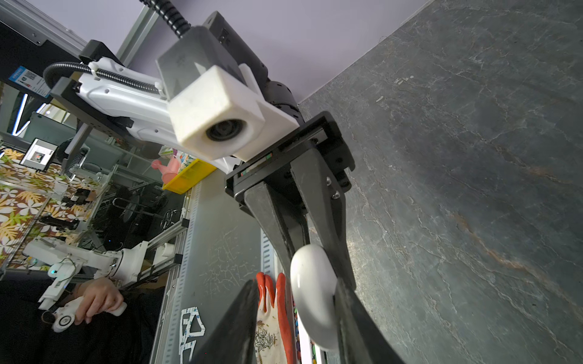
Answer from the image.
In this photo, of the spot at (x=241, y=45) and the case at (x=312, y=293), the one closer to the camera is the case at (x=312, y=293).
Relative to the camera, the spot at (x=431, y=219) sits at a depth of 302 millimetres.
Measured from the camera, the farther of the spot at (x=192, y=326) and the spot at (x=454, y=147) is the spot at (x=192, y=326).
